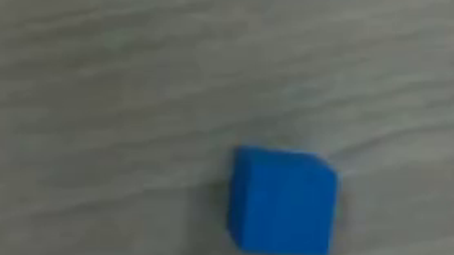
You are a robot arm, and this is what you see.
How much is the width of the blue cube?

Around 0.03 m.

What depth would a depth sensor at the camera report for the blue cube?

Around 0.28 m.

